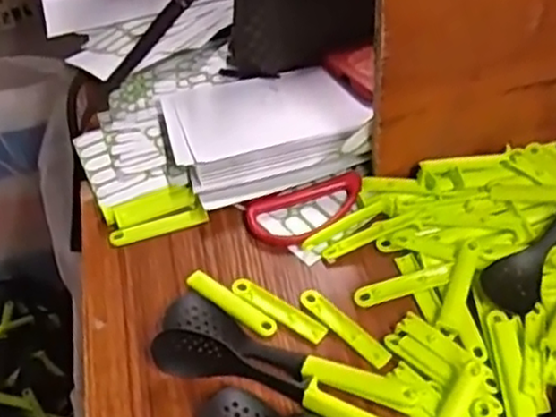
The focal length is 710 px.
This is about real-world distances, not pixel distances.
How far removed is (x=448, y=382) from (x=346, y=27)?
0.33m

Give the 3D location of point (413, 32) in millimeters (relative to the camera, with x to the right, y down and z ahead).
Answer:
(91, -119, 477)

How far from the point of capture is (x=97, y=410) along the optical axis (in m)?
0.46

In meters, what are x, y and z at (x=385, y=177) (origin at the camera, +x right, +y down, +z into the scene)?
(0.086, -0.025, 0.565)

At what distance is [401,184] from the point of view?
555 millimetres

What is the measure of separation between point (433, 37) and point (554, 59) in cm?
10.4

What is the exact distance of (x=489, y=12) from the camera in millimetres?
477

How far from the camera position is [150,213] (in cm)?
57.0

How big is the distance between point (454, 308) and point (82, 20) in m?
0.50

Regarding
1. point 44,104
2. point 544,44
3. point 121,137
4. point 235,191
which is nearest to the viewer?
point 544,44

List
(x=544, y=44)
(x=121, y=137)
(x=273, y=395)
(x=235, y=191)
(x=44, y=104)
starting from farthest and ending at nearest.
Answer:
(x=44, y=104) → (x=121, y=137) → (x=235, y=191) → (x=544, y=44) → (x=273, y=395)

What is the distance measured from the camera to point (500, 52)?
1.654 ft

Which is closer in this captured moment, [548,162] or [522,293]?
[522,293]

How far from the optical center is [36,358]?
3.782 feet

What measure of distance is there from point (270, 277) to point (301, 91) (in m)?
0.18

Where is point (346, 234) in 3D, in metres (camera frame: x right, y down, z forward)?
(0.052, 0.020, 0.537)

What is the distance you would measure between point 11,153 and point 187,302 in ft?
2.19

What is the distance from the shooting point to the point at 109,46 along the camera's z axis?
28.07 inches

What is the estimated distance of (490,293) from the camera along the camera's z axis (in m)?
0.49

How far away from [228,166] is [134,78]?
167 mm

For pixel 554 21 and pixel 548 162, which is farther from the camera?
pixel 548 162

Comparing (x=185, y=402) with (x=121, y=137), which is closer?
(x=185, y=402)

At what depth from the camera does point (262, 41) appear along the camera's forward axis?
0.63 meters
